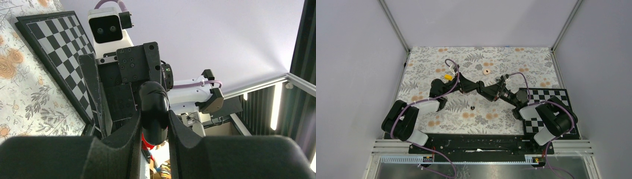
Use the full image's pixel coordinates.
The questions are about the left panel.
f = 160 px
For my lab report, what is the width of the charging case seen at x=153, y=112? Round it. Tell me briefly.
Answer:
The width across the charging case seen at x=153, y=112 works out to 2 centimeters.
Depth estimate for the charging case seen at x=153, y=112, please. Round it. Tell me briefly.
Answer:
Looking through the camera, the charging case seen at x=153, y=112 is about 13 centimeters away.
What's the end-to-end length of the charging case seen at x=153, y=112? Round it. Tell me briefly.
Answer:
The real-world length of the charging case seen at x=153, y=112 comes to approximately 6 centimeters.
